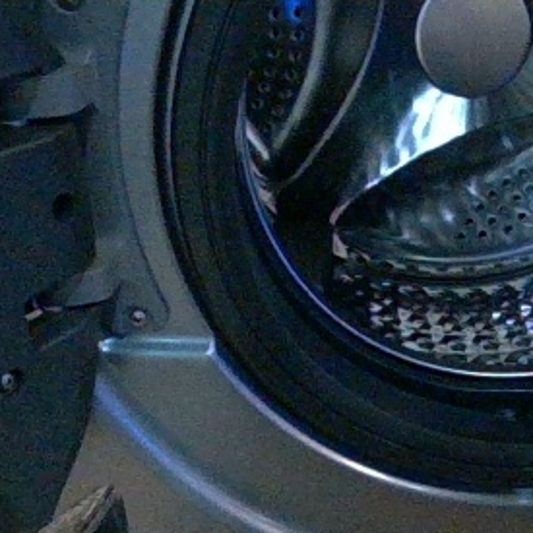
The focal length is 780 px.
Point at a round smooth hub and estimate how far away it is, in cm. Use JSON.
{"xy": [471, 35], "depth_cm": 71.8}
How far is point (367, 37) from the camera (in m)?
0.716
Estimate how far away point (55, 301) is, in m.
0.339
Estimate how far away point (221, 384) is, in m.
0.403
